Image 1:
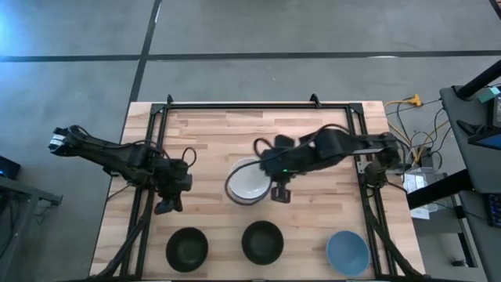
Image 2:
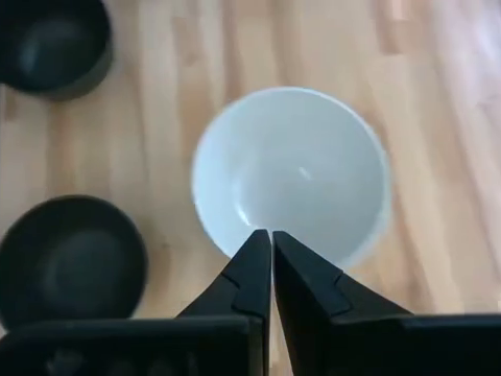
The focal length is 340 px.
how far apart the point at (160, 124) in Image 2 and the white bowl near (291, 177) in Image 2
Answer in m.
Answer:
0.187 meters
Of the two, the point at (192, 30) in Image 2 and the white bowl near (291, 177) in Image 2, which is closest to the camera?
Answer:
The white bowl near (291, 177) in Image 2
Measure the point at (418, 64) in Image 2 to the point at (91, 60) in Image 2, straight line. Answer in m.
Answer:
0.431 meters
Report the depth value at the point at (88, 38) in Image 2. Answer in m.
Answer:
0.418 meters
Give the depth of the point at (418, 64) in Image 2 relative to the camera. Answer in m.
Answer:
0.465 meters
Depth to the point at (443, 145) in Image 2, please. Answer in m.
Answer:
0.442 meters
